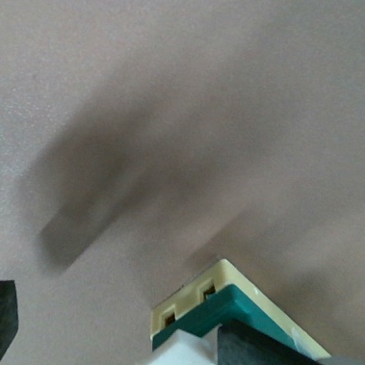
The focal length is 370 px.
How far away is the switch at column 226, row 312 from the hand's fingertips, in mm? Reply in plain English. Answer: The switch at column 226, row 312 is located 48 millimetres from the end effector's fingertips.
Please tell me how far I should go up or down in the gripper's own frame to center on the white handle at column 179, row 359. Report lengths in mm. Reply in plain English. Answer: In the gripper's frame, the white handle at column 179, row 359 sits relative to its pointing line, up or down, at 11 millimetres down.
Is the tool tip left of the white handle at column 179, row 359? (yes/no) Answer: Yes
